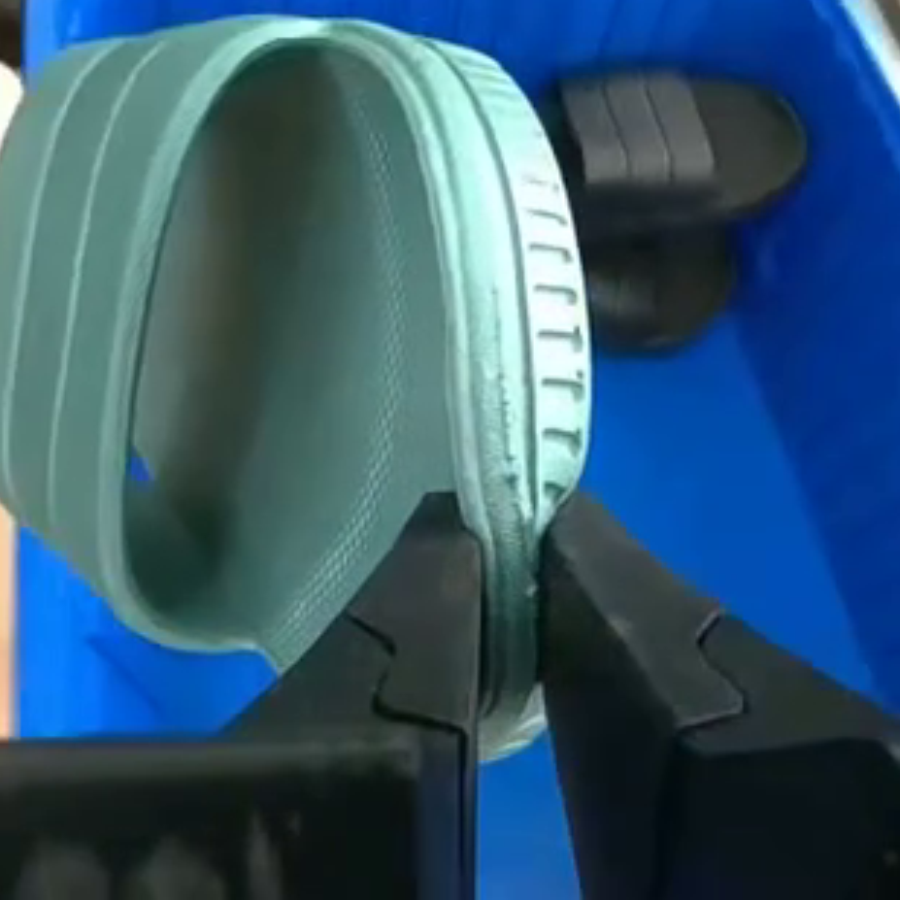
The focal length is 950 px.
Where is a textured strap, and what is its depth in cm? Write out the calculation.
Pixel: (281, 275)
Edges: (230, 648), (338, 22)
Apparent size = sqrt((338 - 230)^2 + (648 - 22)^2) = 635 px
Real size ≈ 8.9 cm
Depth = focal length * real size / apparent size = 950 * 8.9 / 635 = 13.3 cm
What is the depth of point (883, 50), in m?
0.51
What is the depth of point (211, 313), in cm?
15.8
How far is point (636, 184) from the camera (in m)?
0.53
